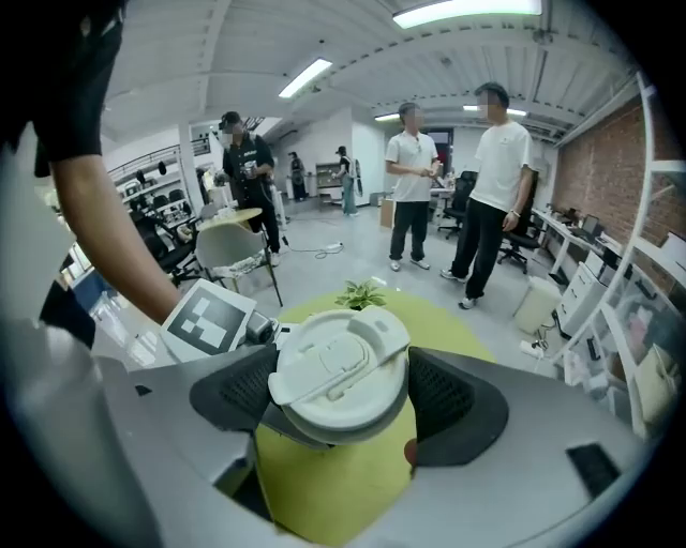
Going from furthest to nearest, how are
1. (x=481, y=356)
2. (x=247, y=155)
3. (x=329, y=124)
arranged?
(x=329, y=124) → (x=247, y=155) → (x=481, y=356)

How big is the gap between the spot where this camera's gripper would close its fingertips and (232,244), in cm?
101.6

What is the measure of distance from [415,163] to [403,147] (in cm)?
17.8

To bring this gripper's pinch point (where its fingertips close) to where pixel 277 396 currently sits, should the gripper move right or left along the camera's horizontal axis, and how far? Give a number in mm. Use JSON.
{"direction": "left", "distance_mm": 24}

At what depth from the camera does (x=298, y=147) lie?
460.7 centimetres

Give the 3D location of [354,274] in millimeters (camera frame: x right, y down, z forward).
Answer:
(116, 52, 1694)

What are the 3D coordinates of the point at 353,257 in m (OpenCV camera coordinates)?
(0.125, -0.155, 2.018)

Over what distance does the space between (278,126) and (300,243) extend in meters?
4.33

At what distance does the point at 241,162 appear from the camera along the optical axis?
3.763ft

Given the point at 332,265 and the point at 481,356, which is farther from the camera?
the point at 332,265

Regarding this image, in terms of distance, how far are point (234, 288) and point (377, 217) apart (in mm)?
3093

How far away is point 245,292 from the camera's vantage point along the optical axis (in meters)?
1.50

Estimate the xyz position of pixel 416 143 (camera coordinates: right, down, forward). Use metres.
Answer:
(0.646, -1.114, 1.140)

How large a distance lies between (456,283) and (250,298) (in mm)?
2082

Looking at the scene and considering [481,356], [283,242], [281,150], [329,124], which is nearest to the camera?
[481,356]

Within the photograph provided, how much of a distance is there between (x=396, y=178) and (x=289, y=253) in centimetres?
502.1

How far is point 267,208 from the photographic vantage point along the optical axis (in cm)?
156.7

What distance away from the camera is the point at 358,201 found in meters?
4.44

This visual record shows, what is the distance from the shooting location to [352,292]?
31.3 centimetres

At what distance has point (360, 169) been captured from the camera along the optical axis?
404.7cm

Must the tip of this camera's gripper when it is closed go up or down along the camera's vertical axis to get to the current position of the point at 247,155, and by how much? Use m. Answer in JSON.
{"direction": "up", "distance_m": 1.075}

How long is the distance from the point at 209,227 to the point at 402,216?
157.2cm

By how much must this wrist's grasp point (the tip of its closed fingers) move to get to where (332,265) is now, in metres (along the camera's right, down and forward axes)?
(-0.115, -0.096, 1.756)

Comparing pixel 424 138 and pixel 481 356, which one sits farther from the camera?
pixel 424 138

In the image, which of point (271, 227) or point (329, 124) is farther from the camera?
point (329, 124)

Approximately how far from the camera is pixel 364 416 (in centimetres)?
5.8

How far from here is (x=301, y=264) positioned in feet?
6.30
